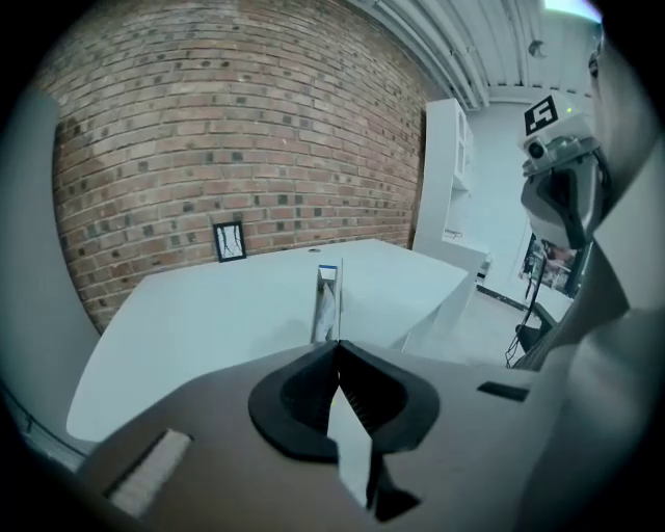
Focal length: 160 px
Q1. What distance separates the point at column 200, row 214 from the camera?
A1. 0.470 m

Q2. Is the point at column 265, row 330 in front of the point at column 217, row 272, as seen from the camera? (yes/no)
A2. yes

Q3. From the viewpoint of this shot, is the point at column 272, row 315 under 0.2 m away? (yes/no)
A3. no

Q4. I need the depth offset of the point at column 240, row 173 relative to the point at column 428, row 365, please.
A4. 0.442 m

